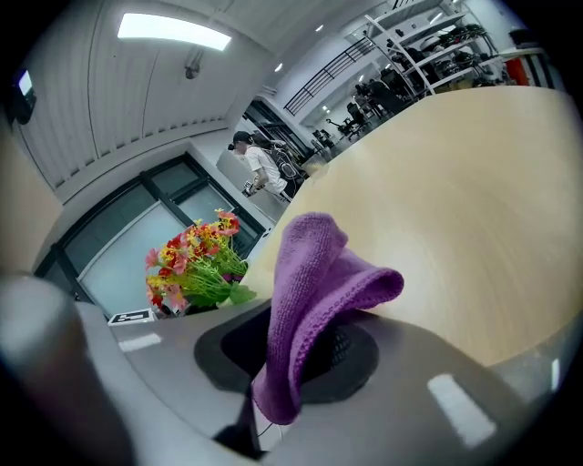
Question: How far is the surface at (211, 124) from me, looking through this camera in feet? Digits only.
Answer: 8.1

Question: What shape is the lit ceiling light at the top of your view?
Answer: It is a long, narrow rectangle.

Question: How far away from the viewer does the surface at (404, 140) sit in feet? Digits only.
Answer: 1.0

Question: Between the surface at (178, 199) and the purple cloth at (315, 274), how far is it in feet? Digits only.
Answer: 9.0

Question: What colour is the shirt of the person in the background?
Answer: White.

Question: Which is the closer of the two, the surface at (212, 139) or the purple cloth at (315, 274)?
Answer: purple cloth at (315, 274)

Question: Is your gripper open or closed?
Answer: Closed on a cloth.

